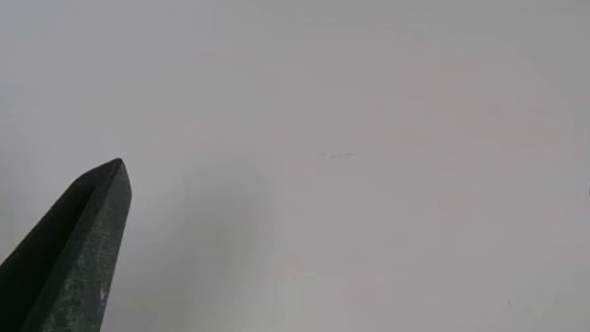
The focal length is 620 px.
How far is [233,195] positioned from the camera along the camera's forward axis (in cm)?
27.7

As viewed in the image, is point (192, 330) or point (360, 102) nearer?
point (192, 330)

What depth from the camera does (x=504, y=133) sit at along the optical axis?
29.5 cm

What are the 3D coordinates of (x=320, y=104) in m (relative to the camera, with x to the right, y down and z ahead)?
(0.012, -0.029, 0.295)

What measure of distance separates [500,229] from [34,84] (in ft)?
0.735

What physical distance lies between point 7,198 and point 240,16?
137 mm

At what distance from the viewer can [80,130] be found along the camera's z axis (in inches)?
11.17

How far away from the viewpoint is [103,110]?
288mm

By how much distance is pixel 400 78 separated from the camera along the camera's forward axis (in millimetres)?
302

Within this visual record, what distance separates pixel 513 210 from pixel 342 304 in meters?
0.091

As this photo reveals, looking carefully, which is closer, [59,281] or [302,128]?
[59,281]

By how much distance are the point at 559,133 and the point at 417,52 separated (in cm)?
7.9

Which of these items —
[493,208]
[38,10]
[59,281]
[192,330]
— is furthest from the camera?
[38,10]

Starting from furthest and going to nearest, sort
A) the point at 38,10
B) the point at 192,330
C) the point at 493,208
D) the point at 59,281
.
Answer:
the point at 38,10 → the point at 493,208 → the point at 192,330 → the point at 59,281

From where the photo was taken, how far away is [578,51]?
31.4 centimetres

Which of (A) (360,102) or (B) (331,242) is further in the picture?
(A) (360,102)

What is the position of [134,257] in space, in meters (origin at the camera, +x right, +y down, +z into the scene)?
(-0.068, 0.039, 0.265)

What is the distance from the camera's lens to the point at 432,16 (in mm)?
316

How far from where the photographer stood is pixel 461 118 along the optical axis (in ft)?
0.973

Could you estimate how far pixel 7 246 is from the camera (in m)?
0.263

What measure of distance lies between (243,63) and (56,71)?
0.286ft

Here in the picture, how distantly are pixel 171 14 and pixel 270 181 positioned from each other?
0.323 feet

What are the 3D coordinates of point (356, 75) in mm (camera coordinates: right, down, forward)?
(30, -43, 302)
